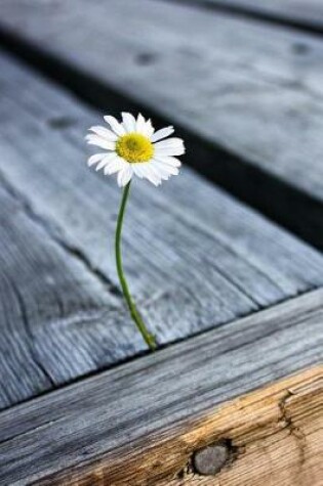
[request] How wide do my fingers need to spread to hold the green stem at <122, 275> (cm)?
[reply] 0.2 cm
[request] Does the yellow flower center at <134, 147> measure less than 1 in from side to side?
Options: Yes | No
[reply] Yes
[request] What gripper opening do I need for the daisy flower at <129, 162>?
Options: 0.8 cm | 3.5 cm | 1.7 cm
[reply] 3.5 cm
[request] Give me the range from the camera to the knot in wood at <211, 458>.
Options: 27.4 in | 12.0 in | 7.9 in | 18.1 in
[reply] 18.1 in
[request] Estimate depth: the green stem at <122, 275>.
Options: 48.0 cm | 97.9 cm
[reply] 48.0 cm
